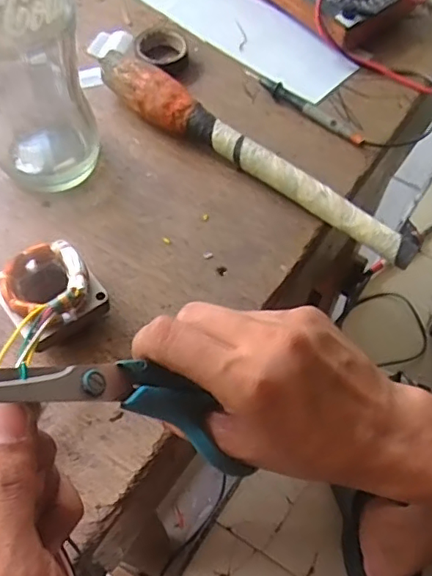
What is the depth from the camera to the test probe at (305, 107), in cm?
46.4
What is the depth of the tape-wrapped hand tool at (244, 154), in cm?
42.5
